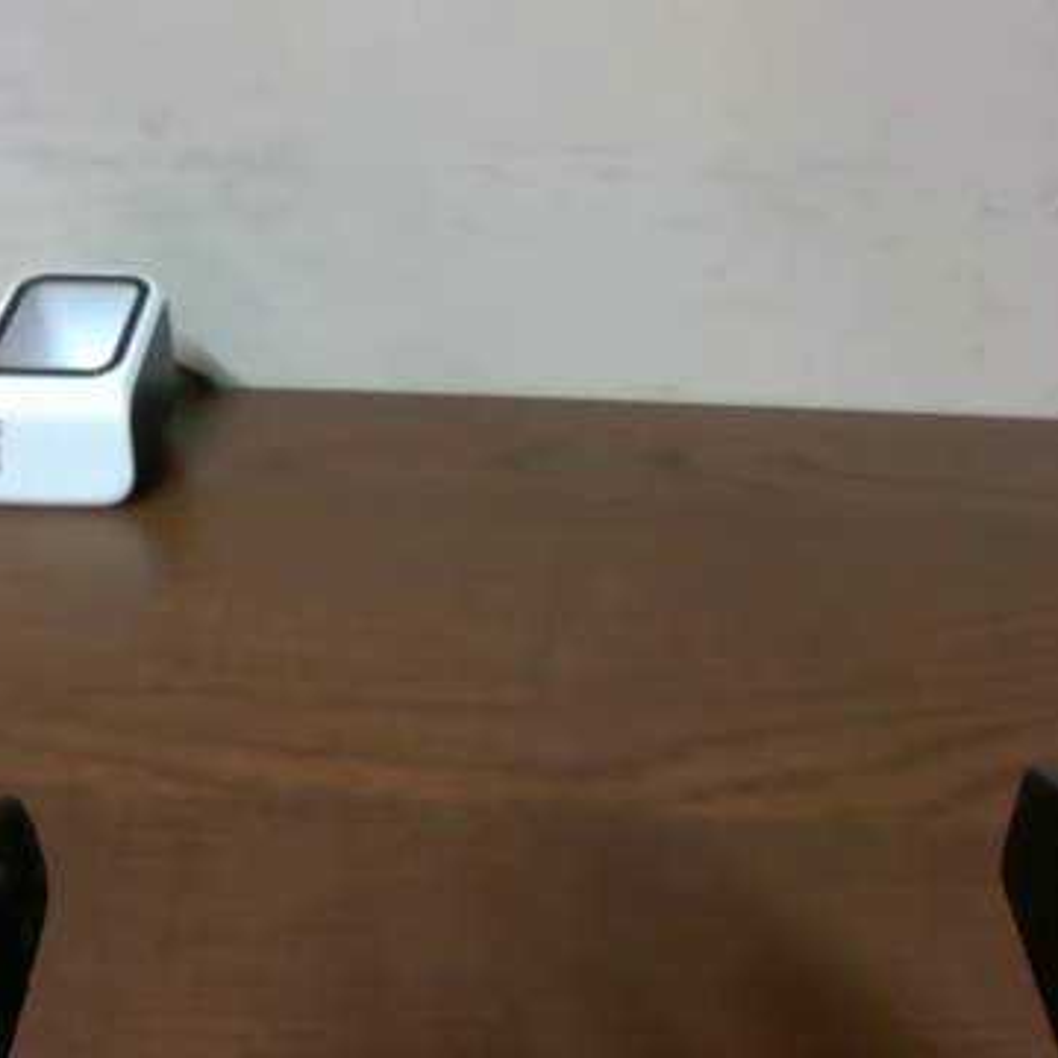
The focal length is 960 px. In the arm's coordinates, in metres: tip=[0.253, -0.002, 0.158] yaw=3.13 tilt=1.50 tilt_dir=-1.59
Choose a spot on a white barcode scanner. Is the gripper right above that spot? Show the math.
White barcode scanner: at (66, 383)
Spot straight below the gripper: below the picture
Error right in the picture ≈ -0.206 m
Error up in the picture ≈ 0.357 m
Picture right, in the arm's axes = (cos(yaw), sin(yaw)) = (cos(3.13), sin(3.13)) = (-1.000, 0.012)
Picture up, in the arm's axes = (-sin(yaw), cos(yaw)) = (-0.012, -1.000)
Move = error right × picture right + error up × picture up = -0.206 × (-1.000, 0.012) + 0.357 × (-0.012, -1.000) = (0.202, -0.359) m
Goal = tip + move = (0.253, -0.002) + (0.202, -0.359) = (0.455, -0.361) m
Length of the move = √(0.202² + (-0.359)²) = 0.412 m
Lined up (within 0.02 m)? 0.412 ≥ 0.02, so no
